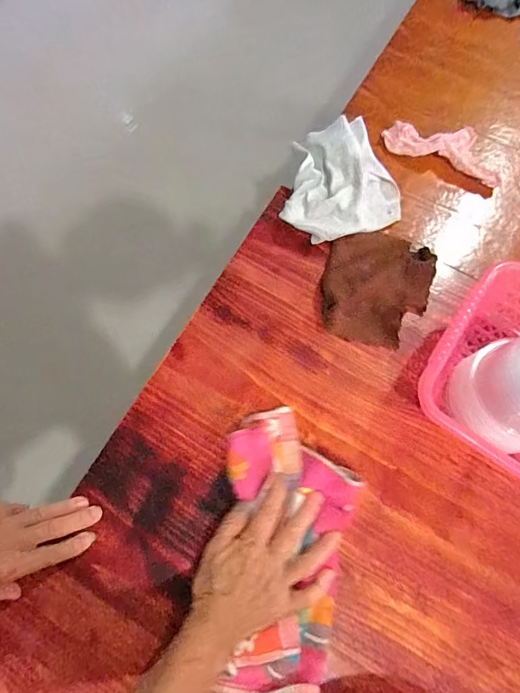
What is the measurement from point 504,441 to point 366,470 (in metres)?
0.146

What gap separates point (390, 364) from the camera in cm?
50.7

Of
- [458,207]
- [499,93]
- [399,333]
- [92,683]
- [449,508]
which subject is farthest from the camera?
[499,93]

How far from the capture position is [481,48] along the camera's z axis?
27.24 inches

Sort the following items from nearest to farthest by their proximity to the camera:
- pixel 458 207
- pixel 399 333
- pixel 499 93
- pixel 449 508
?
pixel 449 508, pixel 399 333, pixel 458 207, pixel 499 93

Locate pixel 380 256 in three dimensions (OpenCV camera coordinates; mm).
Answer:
(150, -112, 530)

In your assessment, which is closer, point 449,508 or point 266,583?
point 266,583

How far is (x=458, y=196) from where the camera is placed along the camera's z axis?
591mm

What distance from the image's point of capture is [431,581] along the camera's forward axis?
0.432m

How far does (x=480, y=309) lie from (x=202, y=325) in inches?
13.52

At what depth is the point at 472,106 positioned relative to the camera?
65.6 centimetres

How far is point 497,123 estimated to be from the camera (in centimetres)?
64.2

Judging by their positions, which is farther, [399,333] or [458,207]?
[458,207]

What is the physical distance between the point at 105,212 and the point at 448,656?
146.1 centimetres

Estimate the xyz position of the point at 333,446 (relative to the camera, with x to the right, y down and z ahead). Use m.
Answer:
(0.082, 0.112, 0.475)

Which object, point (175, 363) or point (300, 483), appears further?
point (175, 363)

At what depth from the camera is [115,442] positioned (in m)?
0.474

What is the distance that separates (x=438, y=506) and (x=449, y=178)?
17.15 inches

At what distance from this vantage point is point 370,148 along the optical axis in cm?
59.2

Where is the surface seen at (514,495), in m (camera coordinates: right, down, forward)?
(0.276, 0.162, 0.460)

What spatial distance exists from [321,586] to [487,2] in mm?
924

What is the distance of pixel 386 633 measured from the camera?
41.4 cm

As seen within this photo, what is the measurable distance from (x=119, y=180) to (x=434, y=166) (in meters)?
1.178
